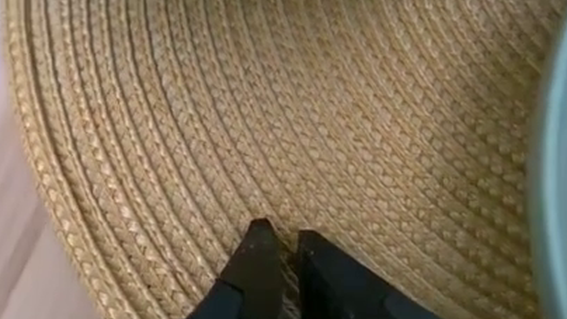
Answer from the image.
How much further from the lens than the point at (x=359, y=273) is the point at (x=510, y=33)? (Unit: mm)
48
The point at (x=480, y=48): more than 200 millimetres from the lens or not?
nope
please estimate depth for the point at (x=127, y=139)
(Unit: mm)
104
